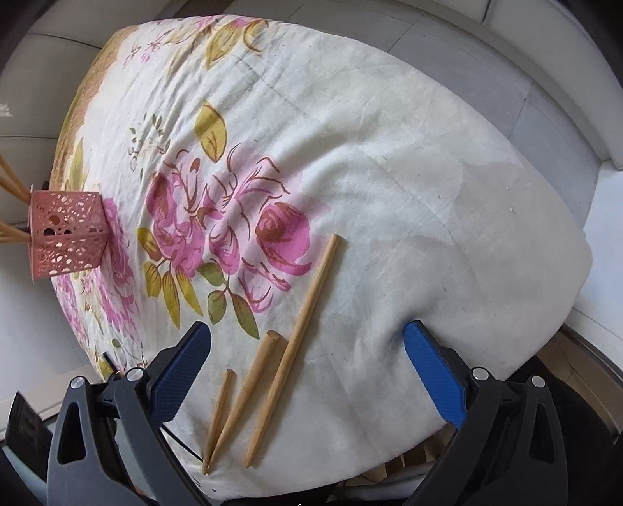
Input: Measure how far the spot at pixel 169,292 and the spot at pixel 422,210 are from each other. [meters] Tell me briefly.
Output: About 0.182 metres apart.
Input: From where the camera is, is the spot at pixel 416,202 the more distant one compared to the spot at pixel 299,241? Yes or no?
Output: No
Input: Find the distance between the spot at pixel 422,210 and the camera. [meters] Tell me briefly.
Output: Approximately 0.099 metres.
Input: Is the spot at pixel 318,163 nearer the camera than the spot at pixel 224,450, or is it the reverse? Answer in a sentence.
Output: It's the spot at pixel 318,163.
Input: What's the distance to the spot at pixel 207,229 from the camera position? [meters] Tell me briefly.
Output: Looks like 0.145 metres.
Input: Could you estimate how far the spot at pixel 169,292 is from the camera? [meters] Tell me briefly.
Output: About 0.167 metres.
